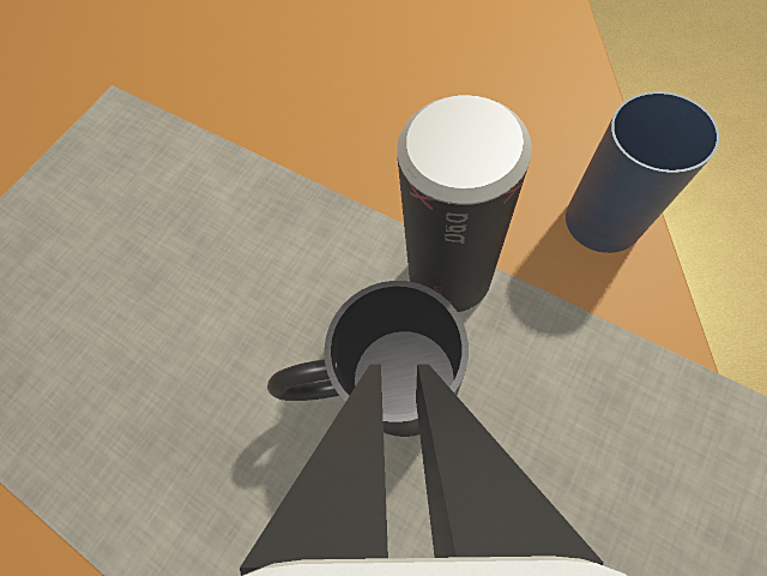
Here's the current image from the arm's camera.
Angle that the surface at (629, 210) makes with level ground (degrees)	90
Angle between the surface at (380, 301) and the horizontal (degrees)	90
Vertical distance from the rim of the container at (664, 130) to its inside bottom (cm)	8.1
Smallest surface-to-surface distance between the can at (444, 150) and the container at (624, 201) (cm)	6.0
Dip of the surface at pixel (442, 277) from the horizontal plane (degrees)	90
